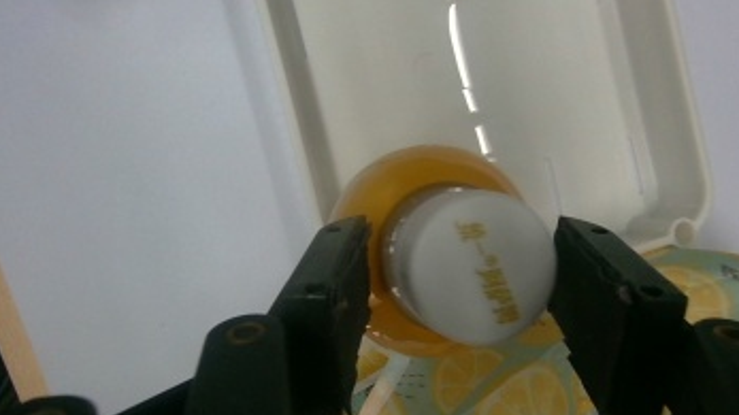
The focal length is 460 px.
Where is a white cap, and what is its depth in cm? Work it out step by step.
Position in the image: (469, 254)
Opposite edges: (470, 190), (470, 343)
Span in the image = 343 - 190 = 153 px
True span ~ 2.9 cm
Depth = focal length * true span / span in the image = 460 * 2.9 / 153 = 8.7 cm
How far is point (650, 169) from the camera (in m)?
0.275
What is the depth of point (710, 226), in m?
0.290
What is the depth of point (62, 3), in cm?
21.9
